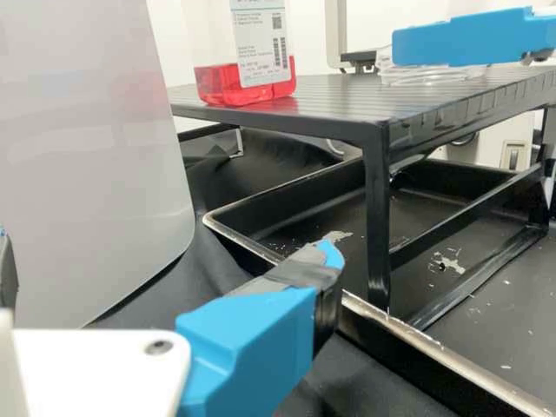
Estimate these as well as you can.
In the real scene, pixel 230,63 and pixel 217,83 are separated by 2.2cm, point to point.
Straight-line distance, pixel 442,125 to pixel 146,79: 24.0cm.
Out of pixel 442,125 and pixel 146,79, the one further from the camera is pixel 146,79.
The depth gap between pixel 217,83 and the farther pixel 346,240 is 7.3cm.
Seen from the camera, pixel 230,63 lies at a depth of 31.9cm.
